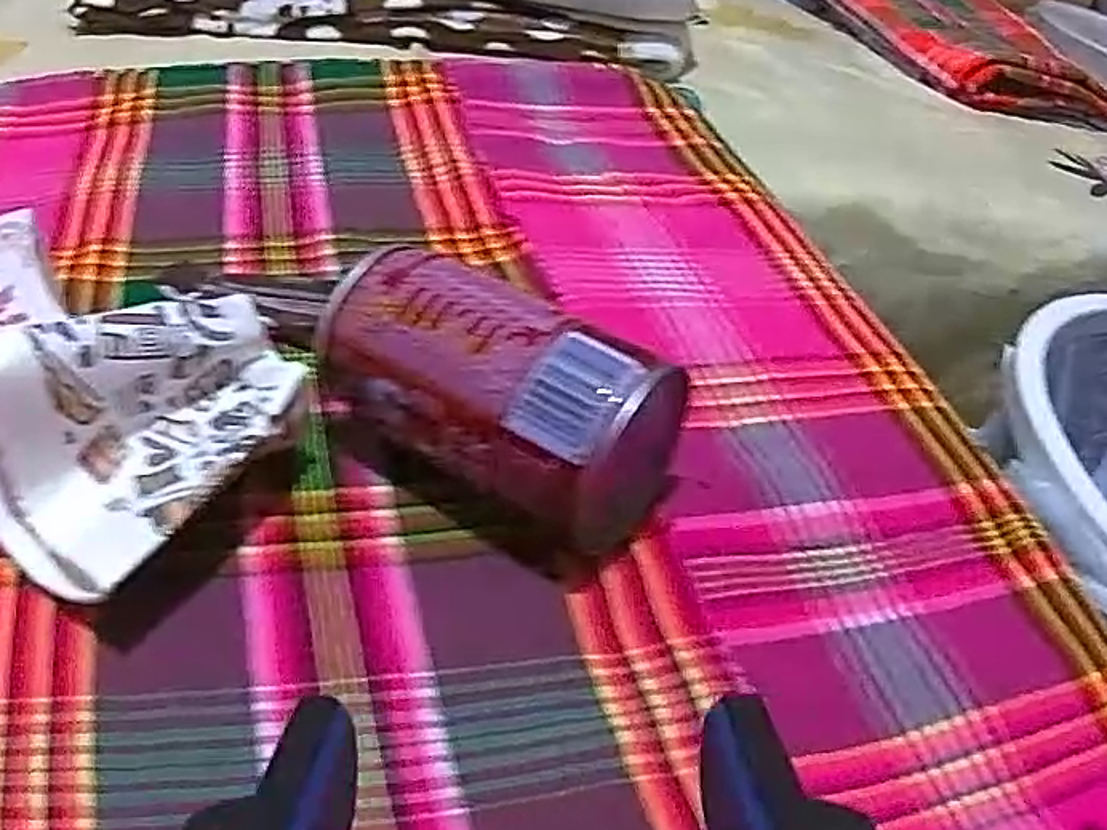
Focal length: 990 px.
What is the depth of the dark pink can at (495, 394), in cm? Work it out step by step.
Actual size ~ 4.6 cm
Edges: (455, 474), (543, 300)
Apparent size = sqrt((543 - 455)**2 + (474 - 300)**2) = 195 px
Distance from the camera = focal length * actual size / apparent size = 990 * 4.6 / 195 = 23.4 cm
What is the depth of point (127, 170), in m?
0.366
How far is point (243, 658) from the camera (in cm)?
21.0
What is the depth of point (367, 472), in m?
0.259
